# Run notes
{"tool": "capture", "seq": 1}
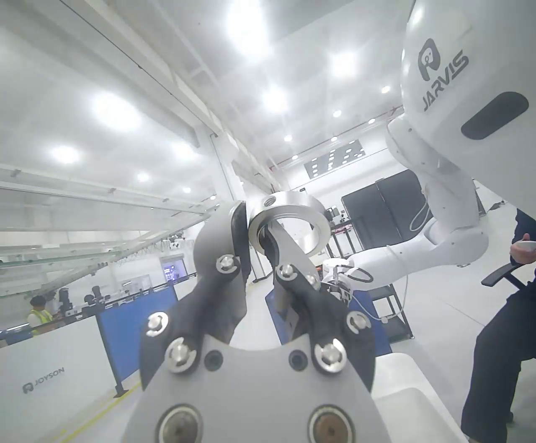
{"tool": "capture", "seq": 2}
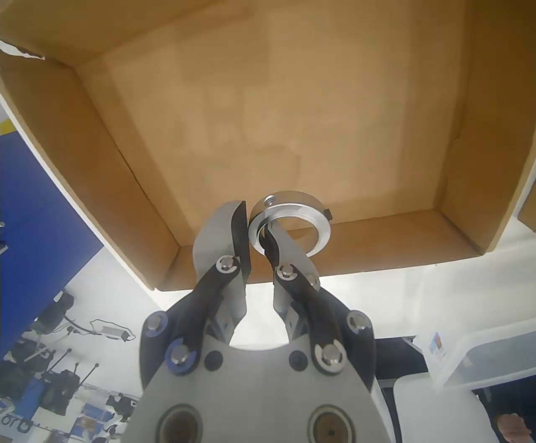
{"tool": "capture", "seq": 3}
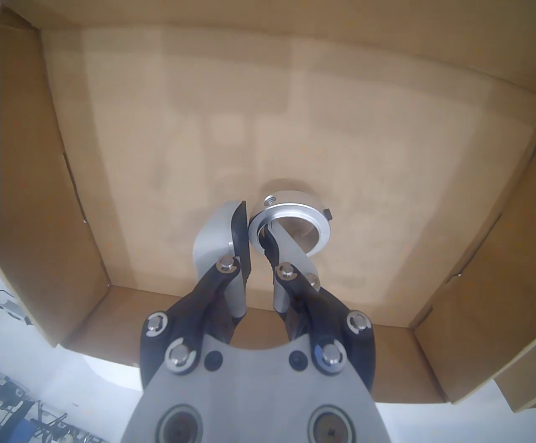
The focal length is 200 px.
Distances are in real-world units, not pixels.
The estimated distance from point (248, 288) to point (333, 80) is 16 cm.
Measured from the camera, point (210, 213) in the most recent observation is 15 cm away.
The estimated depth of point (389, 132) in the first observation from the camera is 39 cm.
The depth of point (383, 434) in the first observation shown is 4 cm.
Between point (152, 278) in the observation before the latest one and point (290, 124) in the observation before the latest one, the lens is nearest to point (290, 124) in the observation before the latest one.
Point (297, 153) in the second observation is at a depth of 18 cm.
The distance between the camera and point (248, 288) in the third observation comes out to 18 cm.
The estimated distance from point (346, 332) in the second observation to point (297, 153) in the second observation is 15 cm.
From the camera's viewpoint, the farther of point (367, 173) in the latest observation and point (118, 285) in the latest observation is point (118, 285) in the latest observation.
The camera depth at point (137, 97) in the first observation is 301 cm.
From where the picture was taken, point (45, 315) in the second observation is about 144 cm away.
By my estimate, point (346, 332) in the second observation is 7 cm from the camera.
